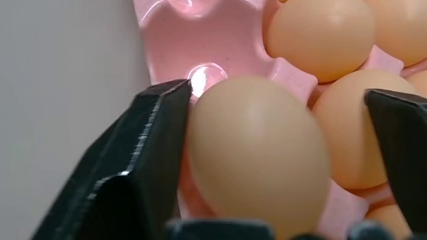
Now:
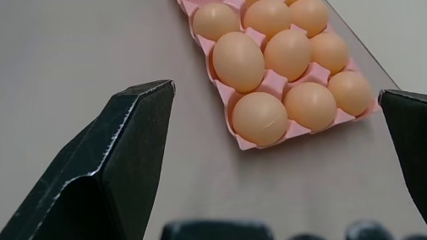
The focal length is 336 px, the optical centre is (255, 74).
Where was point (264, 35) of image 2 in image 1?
[313, 78]
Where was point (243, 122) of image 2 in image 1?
out of view
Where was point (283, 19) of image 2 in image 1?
[359, 40]
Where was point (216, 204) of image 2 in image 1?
out of view
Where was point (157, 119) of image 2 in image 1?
on the gripper
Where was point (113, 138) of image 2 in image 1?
on the gripper
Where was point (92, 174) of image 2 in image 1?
on the gripper
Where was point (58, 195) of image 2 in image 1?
on the gripper
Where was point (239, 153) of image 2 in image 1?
out of view
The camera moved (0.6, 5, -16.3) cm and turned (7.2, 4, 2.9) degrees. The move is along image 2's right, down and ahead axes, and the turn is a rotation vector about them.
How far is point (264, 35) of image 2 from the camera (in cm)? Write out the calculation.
Same point in image 1: (313, 78)
Lens distortion: small
Corrected for the turn = (313, 78) rotated by (-7.2, -4, -2.9) degrees = (291, 118)
Disparity in y = 118 - 35 = 83 px
Pixels from centre = 118 - 74 = 44 px
Depth = (focal length · move down - pixels from centre · move ahead) / disparity = (336 · 5 - 44 · (-16.3)) / 83 = (1680 - (-717.2)) / 83 = 2397.2 / 83 = 28.9 cm
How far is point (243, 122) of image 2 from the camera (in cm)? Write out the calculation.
Same point in image 1: out of view, so can't triangulate
Estimated depth ≈ 22.8 cm
